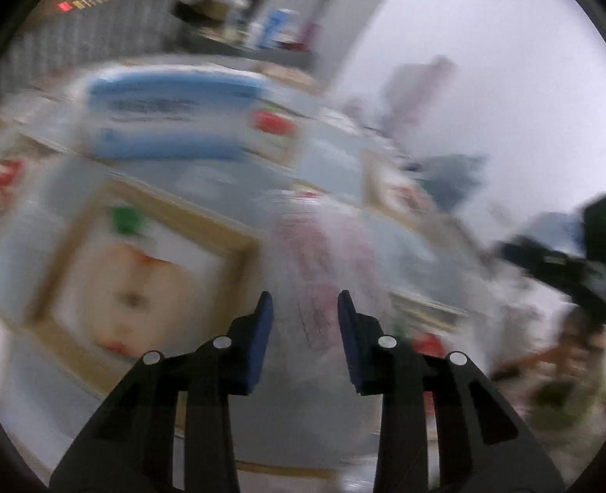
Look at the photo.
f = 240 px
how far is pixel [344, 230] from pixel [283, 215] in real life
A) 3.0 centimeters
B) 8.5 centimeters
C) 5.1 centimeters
C
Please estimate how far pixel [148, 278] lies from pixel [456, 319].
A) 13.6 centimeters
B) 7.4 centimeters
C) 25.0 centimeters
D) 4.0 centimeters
C
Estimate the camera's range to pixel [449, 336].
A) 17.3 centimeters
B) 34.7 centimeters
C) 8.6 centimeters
A
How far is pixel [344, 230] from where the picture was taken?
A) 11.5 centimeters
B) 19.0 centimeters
B
